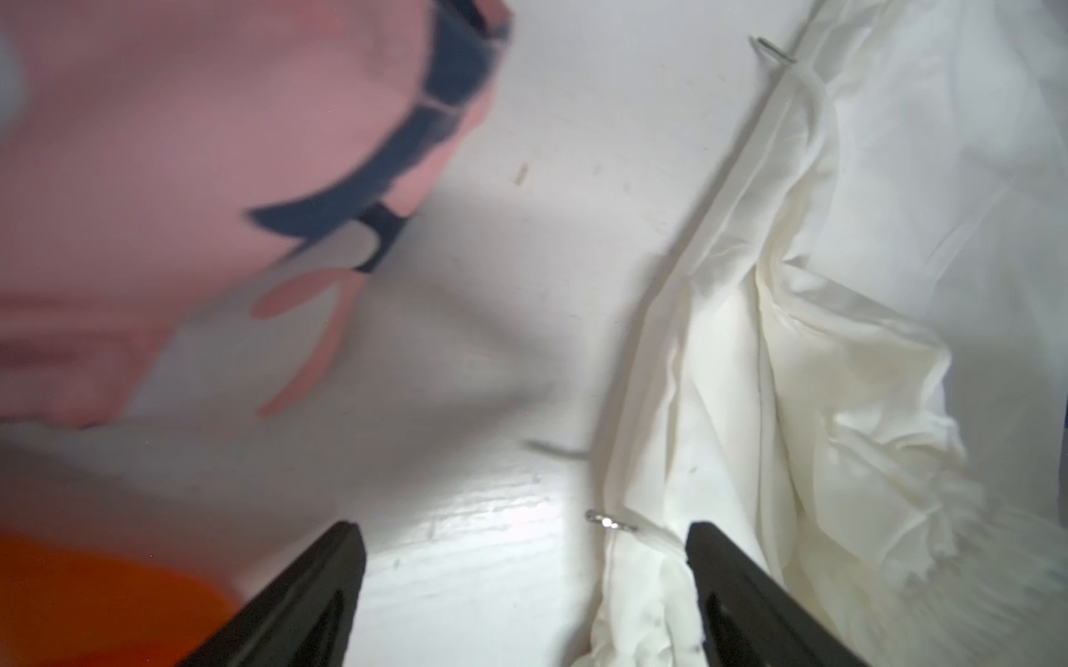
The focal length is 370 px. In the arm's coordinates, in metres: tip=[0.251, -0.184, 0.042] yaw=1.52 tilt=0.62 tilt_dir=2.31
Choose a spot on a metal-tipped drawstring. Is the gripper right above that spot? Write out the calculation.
Metal-tipped drawstring: pixel (609, 522)
Spot straight below the gripper: (487, 487)
Error right in the image ~ 0.042 m
Error up in the image ~ -0.016 m
Image right, in the arm's axes = (cos(yaw), sin(yaw)) = (cos(1.52), sin(1.52)) = (0.051, 0.999)
Image up, in the arm's axes = (-sin(yaw), cos(yaw)) = (-0.999, 0.051)
Move = error right * image right + error up * image up = 0.042 * (0.051, 0.999) + (-0.016) * (-0.999, 0.051) = (0.018, 0.041) m
Goal = tip + move = (0.251, -0.184) + (0.018, 0.041) = (0.269, -0.143) m
Distance to move = sqrt(0.018**2 + 0.041**2) = 0.045 m
Lined up (within 0.02 m)? 0.045 >= 0.02, so no
